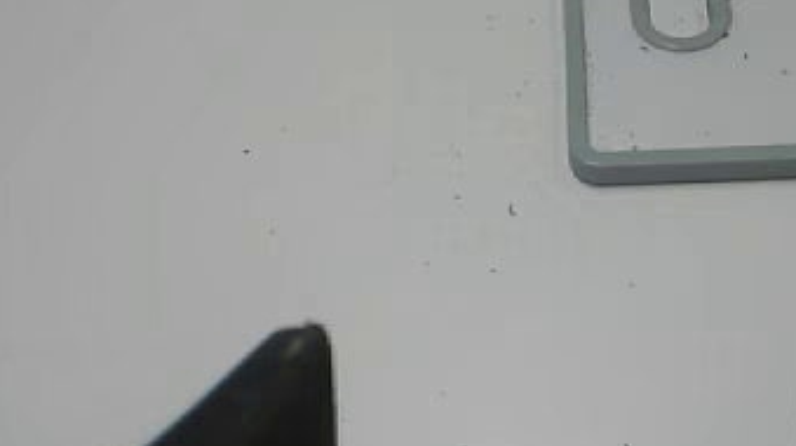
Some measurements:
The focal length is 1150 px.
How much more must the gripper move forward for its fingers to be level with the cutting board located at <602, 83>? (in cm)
31.7
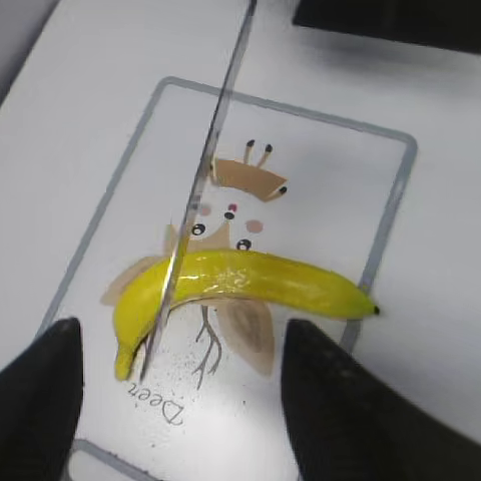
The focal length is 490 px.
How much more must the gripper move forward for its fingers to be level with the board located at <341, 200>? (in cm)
25.3
